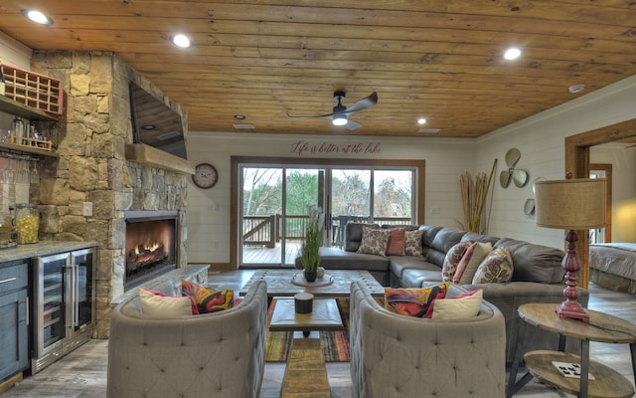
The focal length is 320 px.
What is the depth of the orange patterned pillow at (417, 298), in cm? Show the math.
Edge pixels: (384, 301), (446, 296)
True size: about 33.6 cm
Apparent size = sqrt((446 - 384)^2 + (301 - 296)^2) = 62 px
Distance from the camera = focal length * true size / apparent size = 320 * 33.6 / 62 = 173.4 cm
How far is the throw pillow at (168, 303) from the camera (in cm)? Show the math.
Edge pixels: (139, 300), (193, 311)
True size: about 26.9 cm
Apparent size = sqrt((193 - 139)^2 + (311 - 300)^2) = 55 px
Distance from the camera = focal length * true size / apparent size = 320 * 26.9 / 55 = 156.5 cm
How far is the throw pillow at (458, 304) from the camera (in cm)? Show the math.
Edge pixels: (427, 313), (482, 300)
True size: about 27.5 cm
Apparent size = sqrt((482 - 427)^2 + (313 - 300)^2) = 57 px
Distance from the camera = focal length * true size / apparent size = 320 * 27.5 / 57 = 154.4 cm
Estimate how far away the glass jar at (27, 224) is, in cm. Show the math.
Edge pixels: (27, 203), (27, 243)
True size: about 33.4 cm
Apparent size = 243 - 203 = 40 px
Distance from the camera = focal length * true size / apparent size = 320 * 33.4 / 40 = 267.2 cm
